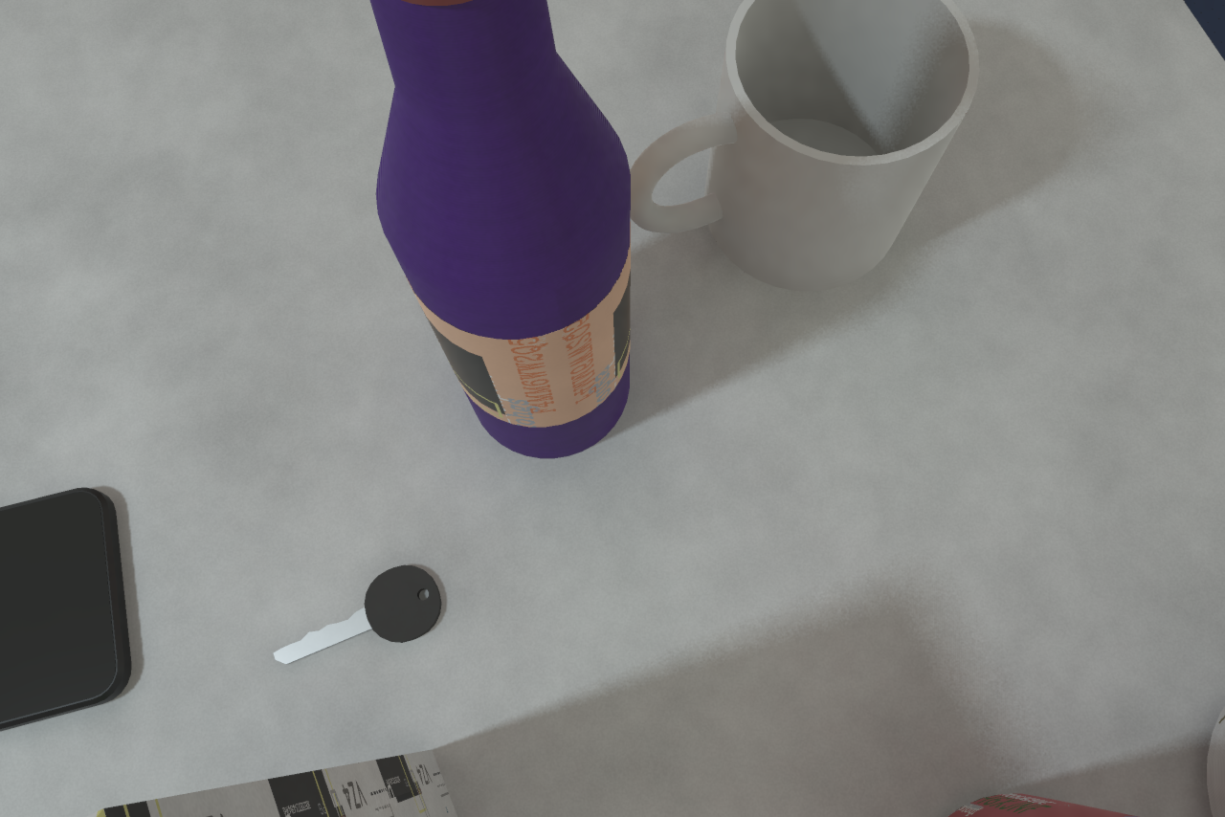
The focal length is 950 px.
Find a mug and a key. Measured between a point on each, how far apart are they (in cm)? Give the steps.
Mug: at (824, 103), depth ≈ 37.1 cm
Key: at (379, 614), depth ≈ 32.5 cm
Gap in the image plane ≈ 25.1 cm
Depth gap = 37.1 - 32.5 = 4.6 cm
Distance = √(gap in the image plane² + depth gap²) = √(25.1² + 4.6²) = 25.5 cm
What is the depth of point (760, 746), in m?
0.313
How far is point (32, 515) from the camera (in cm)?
33.2
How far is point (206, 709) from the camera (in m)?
0.319
